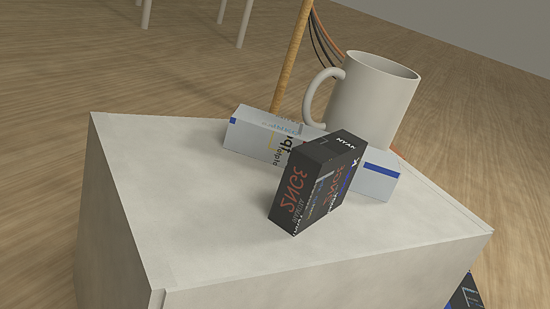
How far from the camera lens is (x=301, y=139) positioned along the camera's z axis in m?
0.42

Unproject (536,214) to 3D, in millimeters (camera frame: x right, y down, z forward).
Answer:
(696, 159, 1129)

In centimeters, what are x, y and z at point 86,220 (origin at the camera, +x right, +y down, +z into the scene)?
(-19.6, 6.9, 44.1)

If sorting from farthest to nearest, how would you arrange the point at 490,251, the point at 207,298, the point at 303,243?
1. the point at 490,251
2. the point at 303,243
3. the point at 207,298

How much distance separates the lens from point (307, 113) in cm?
47.8

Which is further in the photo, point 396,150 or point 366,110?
point 396,150

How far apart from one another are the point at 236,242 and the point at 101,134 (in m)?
0.17

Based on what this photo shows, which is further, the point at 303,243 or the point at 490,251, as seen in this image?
the point at 490,251

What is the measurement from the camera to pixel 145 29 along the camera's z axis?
1601 mm

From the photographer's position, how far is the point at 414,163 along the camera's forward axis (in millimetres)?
1195

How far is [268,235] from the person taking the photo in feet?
1.09

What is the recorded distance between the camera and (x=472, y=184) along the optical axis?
1.19m

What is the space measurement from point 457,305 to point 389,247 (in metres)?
0.40

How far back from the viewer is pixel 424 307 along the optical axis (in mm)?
469

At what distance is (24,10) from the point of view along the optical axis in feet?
4.54

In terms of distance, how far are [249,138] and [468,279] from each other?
21.36 inches

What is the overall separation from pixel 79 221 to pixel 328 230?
29.2 centimetres

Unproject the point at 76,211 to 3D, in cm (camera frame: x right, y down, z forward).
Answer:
(-29.6, 8.5, 63.1)

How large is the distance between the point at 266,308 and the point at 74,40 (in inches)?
47.85

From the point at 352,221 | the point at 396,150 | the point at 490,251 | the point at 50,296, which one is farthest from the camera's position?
the point at 396,150

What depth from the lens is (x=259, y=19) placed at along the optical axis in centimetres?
247.4

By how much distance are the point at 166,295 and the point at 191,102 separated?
899 millimetres
